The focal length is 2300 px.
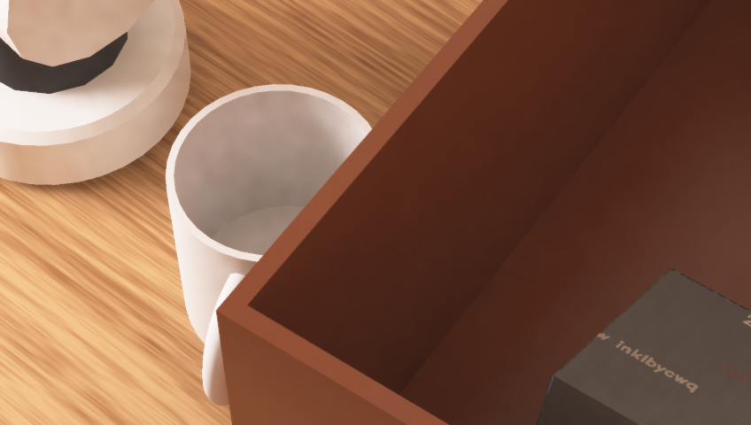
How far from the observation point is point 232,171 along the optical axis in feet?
2.964

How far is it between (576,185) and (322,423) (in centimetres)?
24.9

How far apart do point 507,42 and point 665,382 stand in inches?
5.06

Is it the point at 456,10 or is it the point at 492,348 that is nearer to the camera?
the point at 492,348

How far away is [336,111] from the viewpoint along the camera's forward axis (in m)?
0.869

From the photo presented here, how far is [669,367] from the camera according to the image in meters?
0.788

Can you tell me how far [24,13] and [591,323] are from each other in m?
0.249

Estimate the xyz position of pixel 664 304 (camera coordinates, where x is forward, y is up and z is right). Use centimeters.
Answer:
(81.9, -3.3, 10.3)

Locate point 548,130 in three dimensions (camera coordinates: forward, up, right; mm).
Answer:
(884, 31, 66)

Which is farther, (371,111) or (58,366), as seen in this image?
(371,111)

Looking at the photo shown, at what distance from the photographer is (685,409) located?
0.770 meters

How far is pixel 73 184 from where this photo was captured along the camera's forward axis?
94.6 centimetres

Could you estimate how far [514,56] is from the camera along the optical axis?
809mm

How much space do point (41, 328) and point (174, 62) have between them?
0.123 m

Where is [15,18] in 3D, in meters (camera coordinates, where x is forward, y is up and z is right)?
(0.848, 0.072, -0.133)

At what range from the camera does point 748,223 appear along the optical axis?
3.034 feet

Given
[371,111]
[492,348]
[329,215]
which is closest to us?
[329,215]

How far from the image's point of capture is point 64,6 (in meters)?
0.865

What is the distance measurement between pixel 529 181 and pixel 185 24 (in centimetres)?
18.7

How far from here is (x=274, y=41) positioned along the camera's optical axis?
0.987 metres

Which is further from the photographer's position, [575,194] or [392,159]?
[575,194]

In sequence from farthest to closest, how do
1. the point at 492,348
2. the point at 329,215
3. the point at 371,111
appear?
1. the point at 371,111
2. the point at 492,348
3. the point at 329,215
